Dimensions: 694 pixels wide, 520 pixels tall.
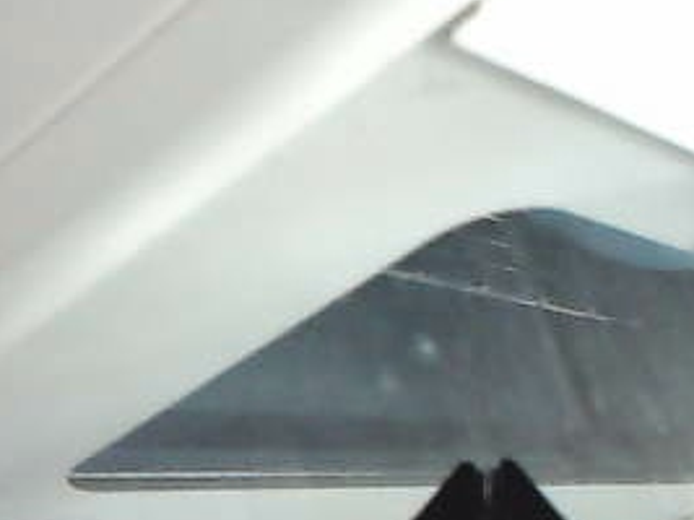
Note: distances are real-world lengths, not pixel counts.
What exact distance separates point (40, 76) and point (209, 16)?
0.079 feet

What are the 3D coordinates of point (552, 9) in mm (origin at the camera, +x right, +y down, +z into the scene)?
(17, -21, 98)

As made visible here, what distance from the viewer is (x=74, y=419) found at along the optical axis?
160 millimetres

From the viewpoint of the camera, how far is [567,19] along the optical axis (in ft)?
0.330

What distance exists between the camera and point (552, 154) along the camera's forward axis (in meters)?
0.128

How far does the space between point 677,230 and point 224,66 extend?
0.078 m

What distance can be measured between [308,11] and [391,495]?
204 mm

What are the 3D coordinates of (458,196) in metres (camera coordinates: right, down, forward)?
(0.012, -0.007, 0.131)

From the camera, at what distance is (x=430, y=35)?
0.101 metres

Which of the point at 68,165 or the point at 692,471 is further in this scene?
the point at 692,471

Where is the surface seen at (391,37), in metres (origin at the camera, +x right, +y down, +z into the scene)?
(0.004, -0.018, 0.097)

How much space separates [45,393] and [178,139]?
0.052 m

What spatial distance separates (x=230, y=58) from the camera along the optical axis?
0.339 feet

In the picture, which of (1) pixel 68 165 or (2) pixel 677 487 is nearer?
(1) pixel 68 165

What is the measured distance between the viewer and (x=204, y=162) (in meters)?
0.108

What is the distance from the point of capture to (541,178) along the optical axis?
0.437 feet

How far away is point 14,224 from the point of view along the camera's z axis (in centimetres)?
12.2

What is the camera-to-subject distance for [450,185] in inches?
5.08

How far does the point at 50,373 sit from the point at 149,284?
22 mm

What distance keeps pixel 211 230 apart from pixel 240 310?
0.023 metres
